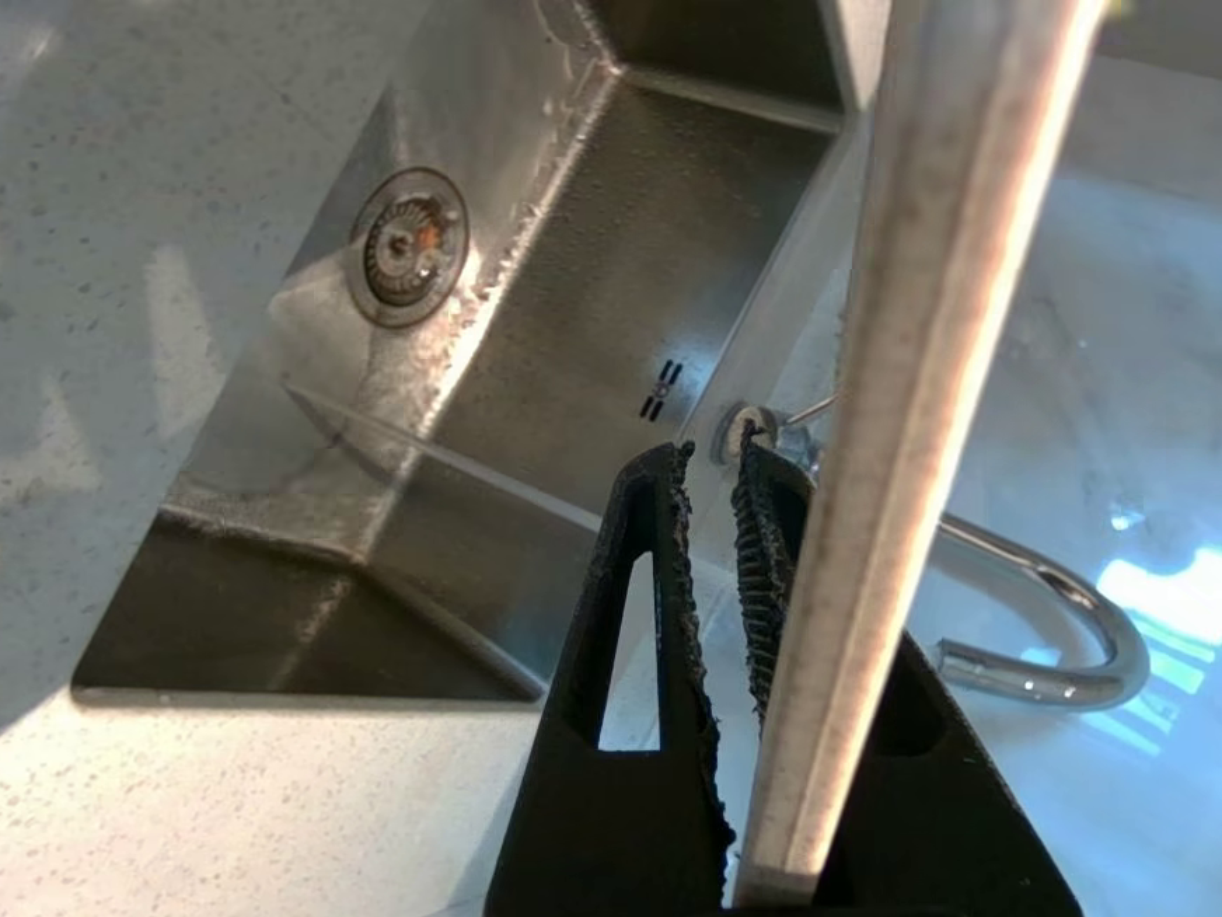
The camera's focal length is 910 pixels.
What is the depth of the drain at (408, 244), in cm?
65.6
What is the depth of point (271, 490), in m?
0.629
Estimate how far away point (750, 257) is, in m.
0.711
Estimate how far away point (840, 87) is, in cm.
67.5
